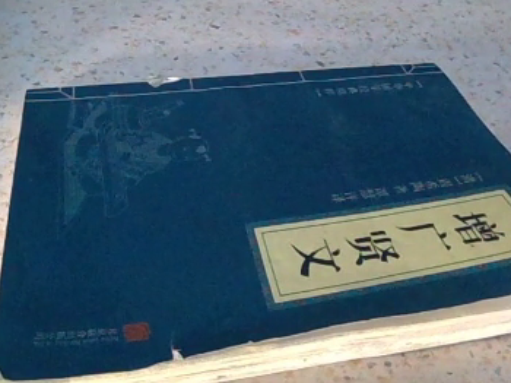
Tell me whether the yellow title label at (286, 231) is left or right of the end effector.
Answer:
Right
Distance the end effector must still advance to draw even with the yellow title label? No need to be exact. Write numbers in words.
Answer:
Ninety-one millimetres
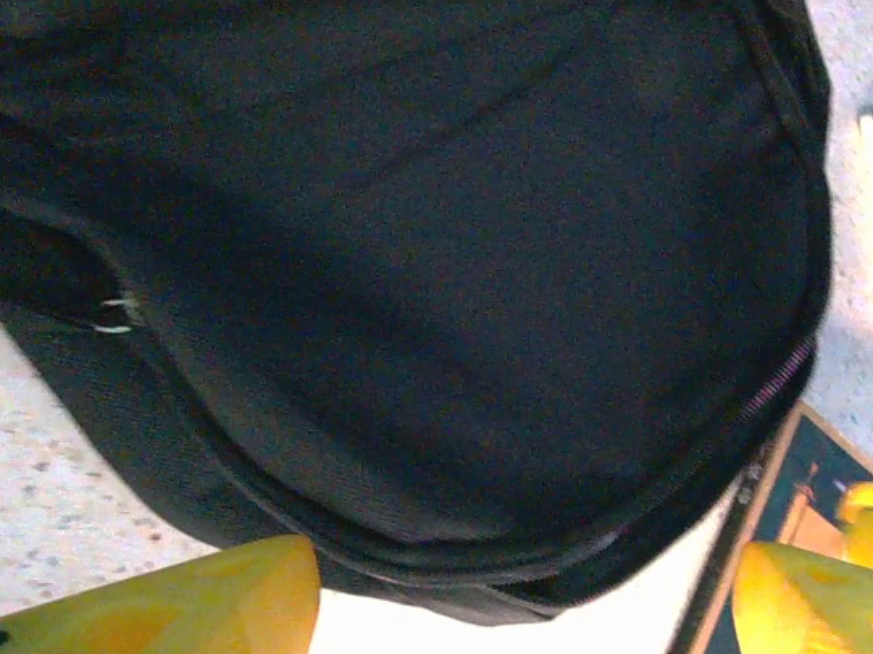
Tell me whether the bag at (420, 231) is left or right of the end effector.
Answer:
Left
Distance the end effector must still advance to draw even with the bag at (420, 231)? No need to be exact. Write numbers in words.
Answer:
One hundred thirty-six millimetres
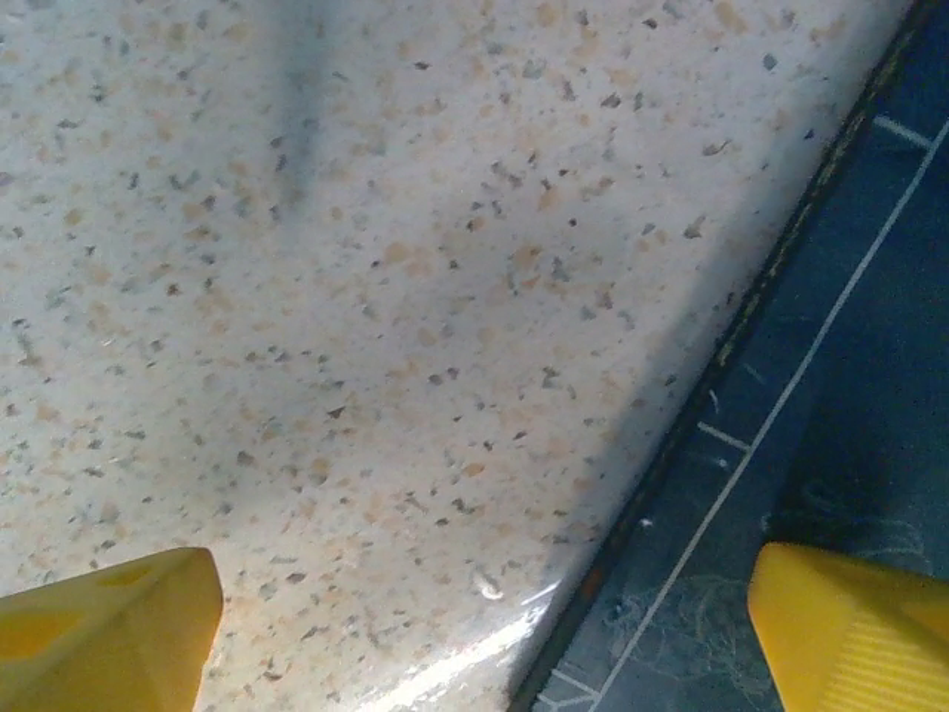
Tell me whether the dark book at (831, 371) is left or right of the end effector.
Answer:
Right
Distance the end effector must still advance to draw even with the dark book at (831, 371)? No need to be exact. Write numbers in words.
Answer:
Twelve millimetres
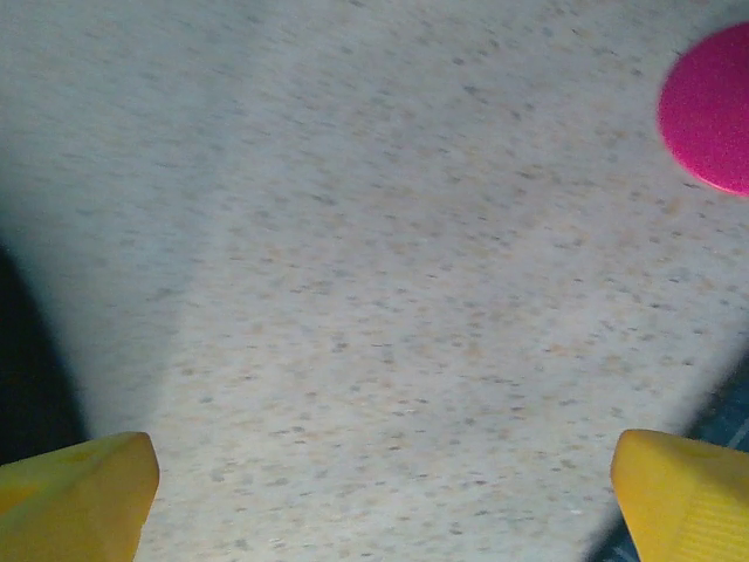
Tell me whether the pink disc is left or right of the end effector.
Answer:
Right
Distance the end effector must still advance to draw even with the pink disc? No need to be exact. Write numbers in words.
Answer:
One hundred twenty-eight millimetres
